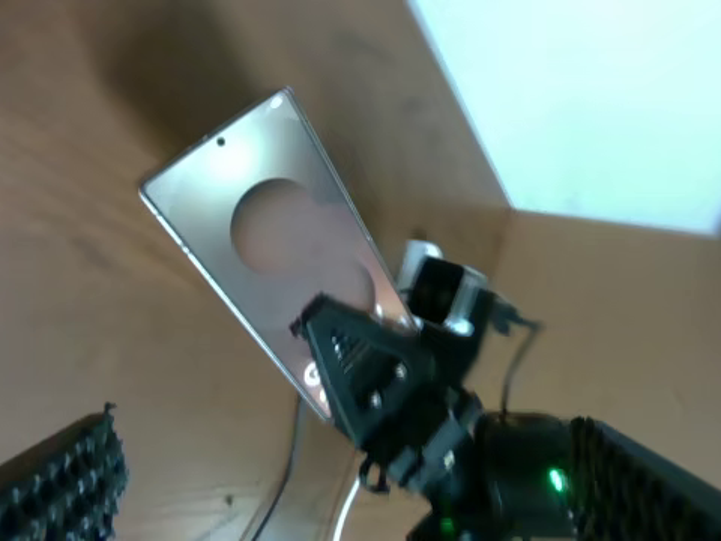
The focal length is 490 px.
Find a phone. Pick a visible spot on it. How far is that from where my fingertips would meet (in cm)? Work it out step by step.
Where the fingertips would meet: pixel (353, 444), depth ≈ 9.5 cm
Phone: pixel (250, 202), depth ≈ 21.1 cm
Ahead = object depth − fingertip depth = 21.1 − 9.5 = 11.6 cm
Right of the fingertips ≈ -4.6 cm
Down from the fingertips ≈ -6.4 cm
Straight-line distance = √(ahead² + right² + down²) = √(11.6² + (-4.6)² + (-6.4)²) = 14.0 cm
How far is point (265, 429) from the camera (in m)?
0.453
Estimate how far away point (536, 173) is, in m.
0.840
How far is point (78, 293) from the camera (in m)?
0.273
